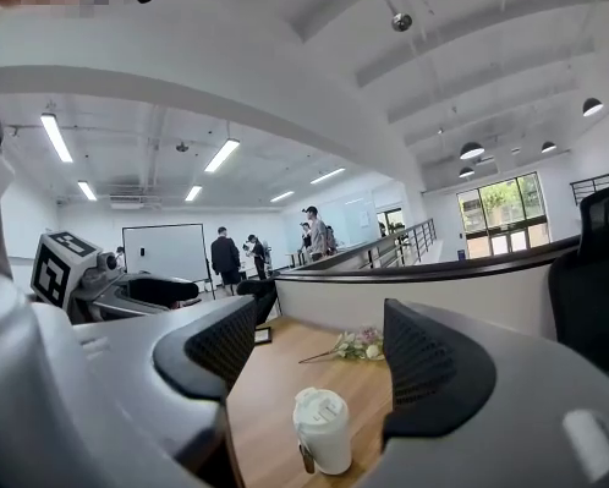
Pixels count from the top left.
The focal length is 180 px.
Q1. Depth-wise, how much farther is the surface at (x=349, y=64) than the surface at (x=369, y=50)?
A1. 0.9 ft

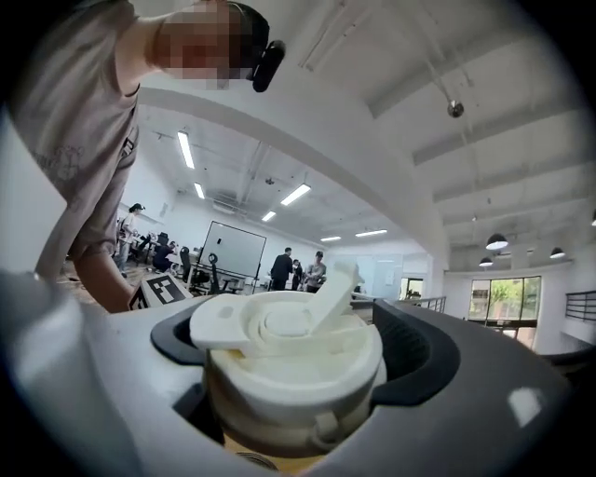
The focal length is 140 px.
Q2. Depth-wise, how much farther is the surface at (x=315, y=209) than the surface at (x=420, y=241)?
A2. 10.3 ft

